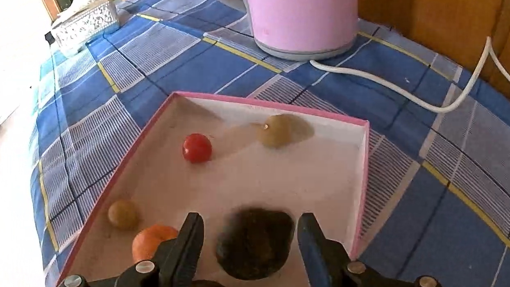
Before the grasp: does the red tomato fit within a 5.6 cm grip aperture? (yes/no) Yes.
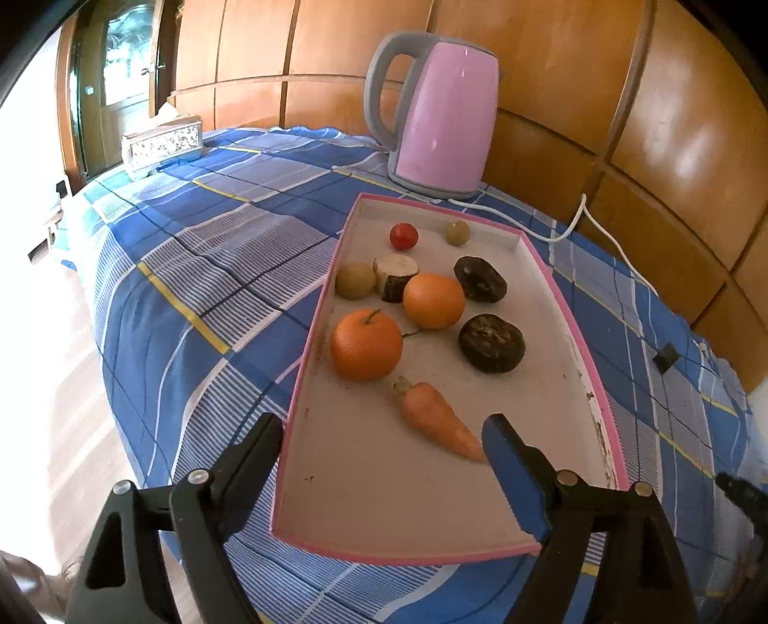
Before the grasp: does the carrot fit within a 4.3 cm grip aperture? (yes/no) Yes.
